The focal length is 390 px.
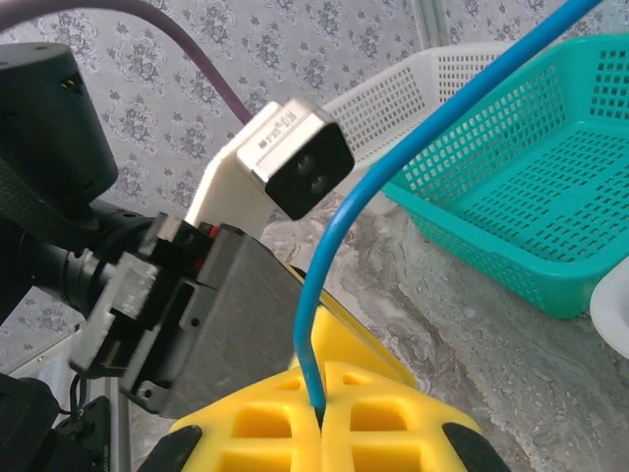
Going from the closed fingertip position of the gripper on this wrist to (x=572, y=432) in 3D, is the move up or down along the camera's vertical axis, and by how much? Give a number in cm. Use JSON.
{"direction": "down", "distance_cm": 10.2}

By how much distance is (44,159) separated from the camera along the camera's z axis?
14.7cm

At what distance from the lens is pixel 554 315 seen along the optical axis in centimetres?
32.2

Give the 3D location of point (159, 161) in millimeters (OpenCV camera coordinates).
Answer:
(-242, -116, 592)

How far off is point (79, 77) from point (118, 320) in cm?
10.2

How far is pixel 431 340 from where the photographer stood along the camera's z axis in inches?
14.28

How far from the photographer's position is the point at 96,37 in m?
0.50

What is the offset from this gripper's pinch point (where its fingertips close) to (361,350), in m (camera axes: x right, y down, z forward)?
(0.012, -0.003, 0.014)

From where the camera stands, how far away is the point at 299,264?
53.0 centimetres

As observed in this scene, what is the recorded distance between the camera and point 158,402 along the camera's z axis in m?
0.12

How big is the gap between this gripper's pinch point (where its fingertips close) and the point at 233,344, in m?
0.03

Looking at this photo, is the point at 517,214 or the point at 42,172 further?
the point at 517,214

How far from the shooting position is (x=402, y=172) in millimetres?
448

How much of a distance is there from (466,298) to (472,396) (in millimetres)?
103

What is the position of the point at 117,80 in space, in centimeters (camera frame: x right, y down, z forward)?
(-27.4, -21.6, 52.5)

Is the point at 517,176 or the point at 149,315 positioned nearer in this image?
the point at 149,315

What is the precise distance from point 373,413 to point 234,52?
608 millimetres

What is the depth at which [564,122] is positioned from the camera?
1.682ft

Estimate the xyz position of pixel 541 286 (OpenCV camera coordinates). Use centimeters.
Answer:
(17.4, 3.9, 29.4)

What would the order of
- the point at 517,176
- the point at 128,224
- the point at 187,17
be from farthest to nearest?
the point at 187,17 > the point at 517,176 > the point at 128,224

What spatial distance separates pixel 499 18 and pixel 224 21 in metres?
0.41

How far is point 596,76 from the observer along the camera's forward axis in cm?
47.9

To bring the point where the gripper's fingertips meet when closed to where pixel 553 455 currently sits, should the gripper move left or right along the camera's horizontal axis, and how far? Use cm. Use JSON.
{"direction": "right", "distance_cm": 16.2}

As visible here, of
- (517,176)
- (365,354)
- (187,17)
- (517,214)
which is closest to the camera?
(365,354)

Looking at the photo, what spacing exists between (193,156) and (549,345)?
0.54m

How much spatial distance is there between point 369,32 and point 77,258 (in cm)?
63.8

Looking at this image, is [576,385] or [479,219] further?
[479,219]
